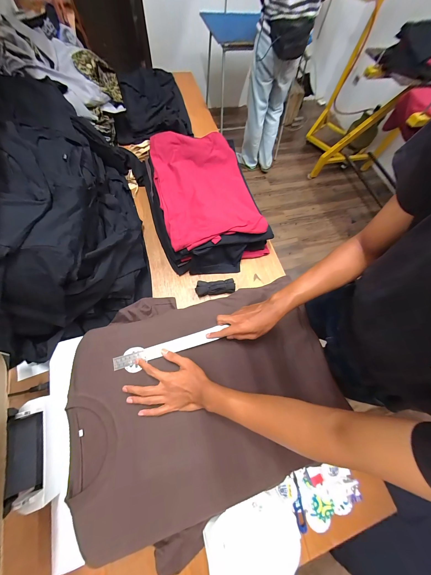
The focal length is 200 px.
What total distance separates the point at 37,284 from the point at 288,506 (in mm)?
738

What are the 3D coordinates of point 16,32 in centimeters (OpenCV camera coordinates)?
(-65.4, -83.8, 66.6)

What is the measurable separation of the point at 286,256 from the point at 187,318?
1374 mm

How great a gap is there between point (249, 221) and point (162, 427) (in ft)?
1.972

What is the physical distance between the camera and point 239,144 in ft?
6.802

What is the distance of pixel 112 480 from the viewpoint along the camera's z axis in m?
0.383

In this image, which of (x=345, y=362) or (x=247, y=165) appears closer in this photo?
(x=345, y=362)

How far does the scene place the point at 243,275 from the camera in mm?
713

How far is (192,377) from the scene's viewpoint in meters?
0.442

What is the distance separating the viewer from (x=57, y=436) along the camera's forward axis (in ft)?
1.367

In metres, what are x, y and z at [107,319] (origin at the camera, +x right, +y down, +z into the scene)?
(-0.323, 0.096, 0.605)

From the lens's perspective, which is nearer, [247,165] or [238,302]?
[238,302]

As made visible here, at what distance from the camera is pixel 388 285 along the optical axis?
0.318 meters

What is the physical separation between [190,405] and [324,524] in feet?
1.410

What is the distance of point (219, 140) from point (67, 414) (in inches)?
38.82

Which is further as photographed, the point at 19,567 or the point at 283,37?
the point at 283,37

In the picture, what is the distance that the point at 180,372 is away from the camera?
44.8 cm

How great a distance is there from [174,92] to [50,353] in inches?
48.08

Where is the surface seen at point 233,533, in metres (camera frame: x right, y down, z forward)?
(0.038, 0.530, 0.437)

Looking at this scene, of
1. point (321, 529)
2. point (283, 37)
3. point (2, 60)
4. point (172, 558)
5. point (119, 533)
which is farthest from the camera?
point (283, 37)

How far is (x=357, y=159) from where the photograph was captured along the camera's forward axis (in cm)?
213.2

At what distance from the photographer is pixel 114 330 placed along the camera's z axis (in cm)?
52.0

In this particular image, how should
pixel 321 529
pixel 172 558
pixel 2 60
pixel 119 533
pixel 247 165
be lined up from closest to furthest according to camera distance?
pixel 119 533 → pixel 172 558 → pixel 321 529 → pixel 2 60 → pixel 247 165
